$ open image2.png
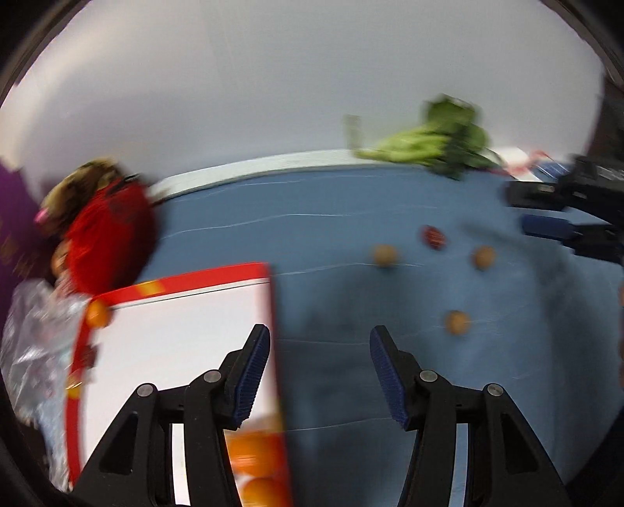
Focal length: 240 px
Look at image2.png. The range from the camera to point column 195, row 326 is 201 mm.
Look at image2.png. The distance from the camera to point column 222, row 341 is 191 mm.
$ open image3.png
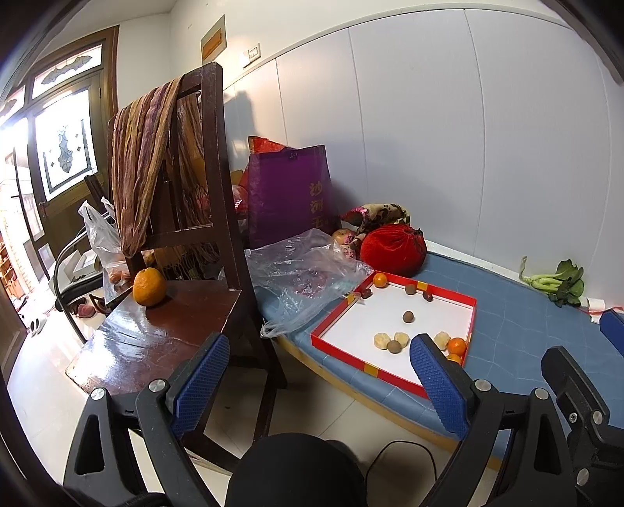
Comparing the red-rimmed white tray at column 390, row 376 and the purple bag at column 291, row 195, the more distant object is the purple bag.
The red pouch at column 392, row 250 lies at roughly 569 mm from the camera.
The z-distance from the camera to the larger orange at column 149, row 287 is 427 mm.
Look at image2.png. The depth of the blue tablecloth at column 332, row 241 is 244 mm.
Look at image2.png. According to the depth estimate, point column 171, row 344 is 191 mm from the camera.
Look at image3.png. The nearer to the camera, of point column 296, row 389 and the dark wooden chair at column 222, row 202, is the dark wooden chair at column 222, row 202.
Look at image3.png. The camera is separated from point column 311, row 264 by 568 mm.
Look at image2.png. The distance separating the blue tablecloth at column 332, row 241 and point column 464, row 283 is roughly 142 mm.
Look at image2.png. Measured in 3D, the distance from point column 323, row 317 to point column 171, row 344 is 149 mm.
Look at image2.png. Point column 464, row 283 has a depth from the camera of 204 mm.
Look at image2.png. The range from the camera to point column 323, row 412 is 155 mm.
